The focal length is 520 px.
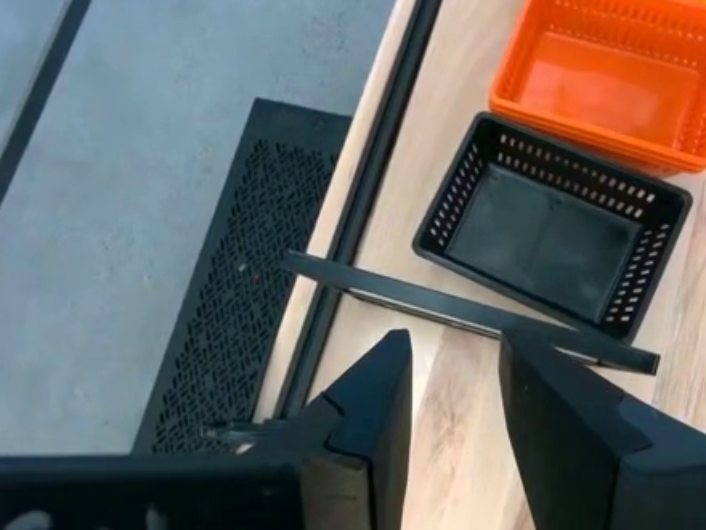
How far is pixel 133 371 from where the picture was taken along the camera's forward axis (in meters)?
1.456

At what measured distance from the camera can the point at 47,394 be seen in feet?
4.950

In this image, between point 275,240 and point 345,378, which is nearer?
point 345,378

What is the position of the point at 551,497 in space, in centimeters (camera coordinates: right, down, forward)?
(3.0, 3.5, 7.6)

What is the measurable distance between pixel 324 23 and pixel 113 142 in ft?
2.391

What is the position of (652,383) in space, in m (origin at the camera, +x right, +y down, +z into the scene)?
(0.241, 0.095, 0.395)

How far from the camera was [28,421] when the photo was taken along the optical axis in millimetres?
1506

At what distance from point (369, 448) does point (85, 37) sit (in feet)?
6.679

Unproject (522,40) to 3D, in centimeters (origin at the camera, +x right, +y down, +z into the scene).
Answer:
(12.6, -16.6, 37.3)

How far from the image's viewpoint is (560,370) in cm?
8.1

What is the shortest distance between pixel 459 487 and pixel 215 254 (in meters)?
0.538

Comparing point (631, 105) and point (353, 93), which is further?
point (353, 93)

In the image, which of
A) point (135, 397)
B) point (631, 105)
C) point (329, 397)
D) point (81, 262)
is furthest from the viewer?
point (81, 262)

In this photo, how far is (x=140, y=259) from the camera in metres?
1.525

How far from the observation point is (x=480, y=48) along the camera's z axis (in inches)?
17.51

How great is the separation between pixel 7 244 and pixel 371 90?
1.556 metres

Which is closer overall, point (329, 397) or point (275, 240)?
point (329, 397)

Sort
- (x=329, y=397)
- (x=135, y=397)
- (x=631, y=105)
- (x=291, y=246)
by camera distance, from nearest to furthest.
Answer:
(x=329, y=397)
(x=631, y=105)
(x=291, y=246)
(x=135, y=397)

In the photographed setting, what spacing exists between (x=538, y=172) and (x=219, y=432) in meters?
0.329

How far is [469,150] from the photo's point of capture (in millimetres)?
373

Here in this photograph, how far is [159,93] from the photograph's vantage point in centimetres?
163.1

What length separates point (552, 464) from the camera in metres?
0.075

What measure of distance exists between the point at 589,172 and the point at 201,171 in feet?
4.397
